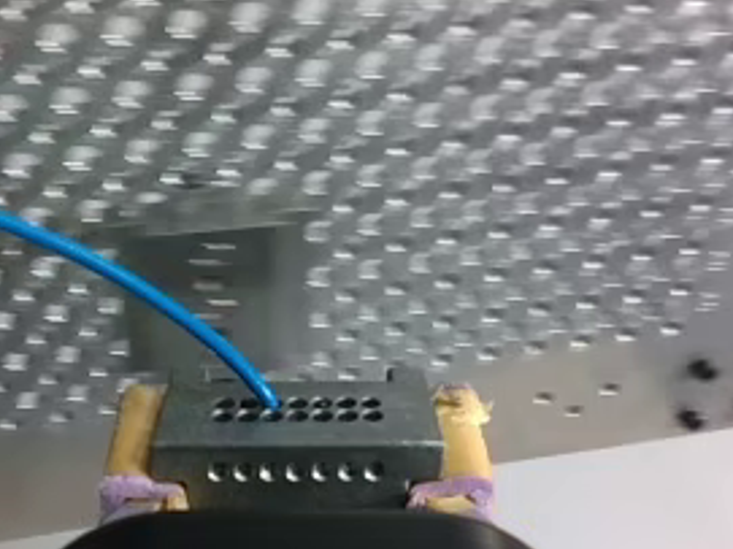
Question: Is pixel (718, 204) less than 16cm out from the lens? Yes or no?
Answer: no

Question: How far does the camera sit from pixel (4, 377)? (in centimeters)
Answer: 30.7

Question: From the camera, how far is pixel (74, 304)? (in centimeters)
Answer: 29.8

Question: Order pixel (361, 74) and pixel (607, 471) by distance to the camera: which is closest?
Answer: pixel (361, 74)

